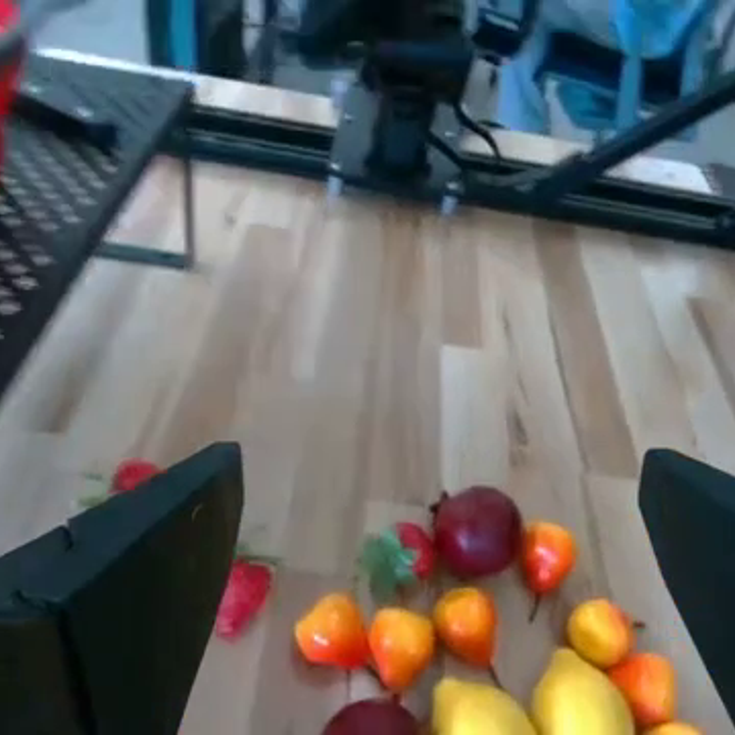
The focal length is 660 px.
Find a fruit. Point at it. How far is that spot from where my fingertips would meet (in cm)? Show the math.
Where the fingertips would meet: at (445, 489), depth ≈ 11.0 cm
Fruit: at (472, 611), depth ≈ 32.5 cm
Forward = object depth − fingertip depth = 32.5 − 11.0 = 21.5 cm
Right of the fingertips ≈ 3.4 cm
Down from the fingertips ≈ 9.8 cm
Distance = √(forward² + right² + down²) = √(21.5² + 3.4² + 9.8²) = 23.9 cm
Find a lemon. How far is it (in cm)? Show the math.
Pixel: (580, 701)
Opposite edges: (533, 691), (619, 691)
Size in the image = 619 − 533 = 86 px
Real size ≈ 3.8 cm
Distance from the camera = focal length × real size ÷ size in the image = 660 × 3.8 ÷ 86 = 29.2 cm
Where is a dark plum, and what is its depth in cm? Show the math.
Pixel: (480, 529)
Opposite edges: (476, 486), (476, 578)
Size in the image = 578 − 486 = 92 px
Real size ≈ 4.8 cm
Distance from the camera = focal length × real size ÷ size in the image = 660 × 4.8 ÷ 92 = 34.4 cm
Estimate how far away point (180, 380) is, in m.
0.441
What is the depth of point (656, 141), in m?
0.639
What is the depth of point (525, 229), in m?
0.670
